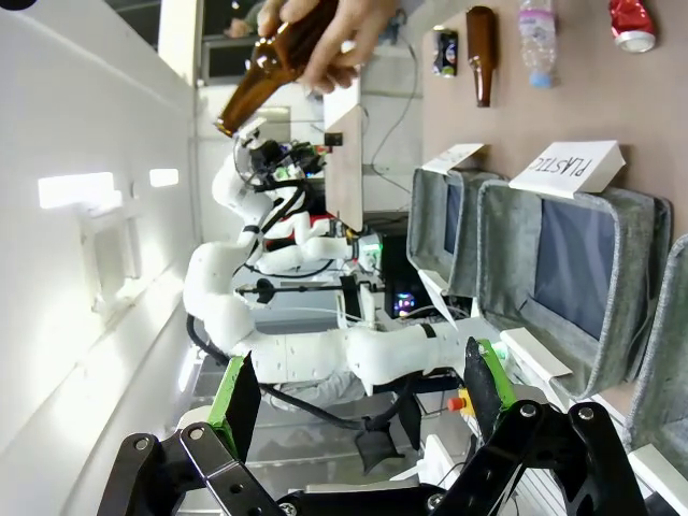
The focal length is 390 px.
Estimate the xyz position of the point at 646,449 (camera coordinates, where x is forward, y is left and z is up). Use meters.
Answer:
(0.260, -0.300, -0.176)

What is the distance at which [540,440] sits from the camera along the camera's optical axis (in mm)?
89

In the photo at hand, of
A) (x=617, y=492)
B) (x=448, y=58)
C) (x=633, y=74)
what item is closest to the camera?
(x=617, y=492)

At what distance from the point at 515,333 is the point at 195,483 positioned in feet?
1.580

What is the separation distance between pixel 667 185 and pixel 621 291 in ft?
0.422

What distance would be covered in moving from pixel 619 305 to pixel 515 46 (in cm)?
45.3

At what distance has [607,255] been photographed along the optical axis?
396 millimetres

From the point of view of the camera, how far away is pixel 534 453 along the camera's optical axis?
9.0cm

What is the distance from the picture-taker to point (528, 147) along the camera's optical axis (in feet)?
1.784

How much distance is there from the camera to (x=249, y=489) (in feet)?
0.265

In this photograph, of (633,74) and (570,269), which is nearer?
(633,74)

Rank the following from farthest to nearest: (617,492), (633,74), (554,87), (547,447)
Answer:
(554,87), (633,74), (547,447), (617,492)

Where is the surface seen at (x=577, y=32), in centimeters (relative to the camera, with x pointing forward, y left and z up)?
(37.6, -31.7, 30.8)

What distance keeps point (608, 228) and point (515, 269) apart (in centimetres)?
17.2

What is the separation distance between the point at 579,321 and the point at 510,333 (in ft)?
0.329

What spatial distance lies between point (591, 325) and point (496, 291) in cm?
15.7

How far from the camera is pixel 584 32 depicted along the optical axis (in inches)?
14.27

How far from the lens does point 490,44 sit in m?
0.543

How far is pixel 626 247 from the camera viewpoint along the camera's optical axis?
282 millimetres

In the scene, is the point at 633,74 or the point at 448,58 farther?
the point at 448,58

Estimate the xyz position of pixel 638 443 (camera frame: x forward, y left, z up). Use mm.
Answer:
(269, -292, -169)

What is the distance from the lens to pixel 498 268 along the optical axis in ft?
1.784

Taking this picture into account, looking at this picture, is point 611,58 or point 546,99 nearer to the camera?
point 611,58
